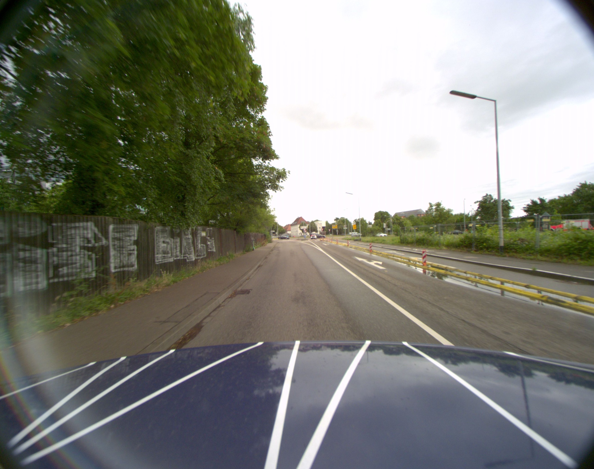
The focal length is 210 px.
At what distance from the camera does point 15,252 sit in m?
3.49

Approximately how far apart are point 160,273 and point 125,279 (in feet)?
4.49

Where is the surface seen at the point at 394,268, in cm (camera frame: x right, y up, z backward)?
(447, -146, -967)

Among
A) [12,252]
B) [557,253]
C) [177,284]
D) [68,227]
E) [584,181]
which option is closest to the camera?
[12,252]

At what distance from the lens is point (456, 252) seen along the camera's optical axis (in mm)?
14224

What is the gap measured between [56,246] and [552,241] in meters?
20.9

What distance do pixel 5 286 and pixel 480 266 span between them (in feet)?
47.4

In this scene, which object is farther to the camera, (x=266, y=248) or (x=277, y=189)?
(x=266, y=248)

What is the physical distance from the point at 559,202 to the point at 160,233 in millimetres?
99525

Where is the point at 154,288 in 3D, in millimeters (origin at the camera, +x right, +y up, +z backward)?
(-4129, -1486, -5997)

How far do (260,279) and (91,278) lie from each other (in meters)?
4.91

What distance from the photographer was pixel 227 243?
48.4 feet

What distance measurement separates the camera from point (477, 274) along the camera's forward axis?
26.5 ft

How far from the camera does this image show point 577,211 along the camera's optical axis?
5659 centimetres

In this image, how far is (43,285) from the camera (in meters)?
3.83

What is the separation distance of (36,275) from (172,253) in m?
3.94

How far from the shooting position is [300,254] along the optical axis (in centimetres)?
1780

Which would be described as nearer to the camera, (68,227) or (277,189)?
(68,227)

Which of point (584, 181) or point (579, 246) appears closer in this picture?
point (579, 246)

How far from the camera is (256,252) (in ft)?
69.6

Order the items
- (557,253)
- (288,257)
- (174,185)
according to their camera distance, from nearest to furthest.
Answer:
(174,185), (557,253), (288,257)

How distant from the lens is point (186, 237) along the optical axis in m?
8.51

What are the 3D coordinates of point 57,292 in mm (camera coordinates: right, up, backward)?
(-4673, -1078, -4057)
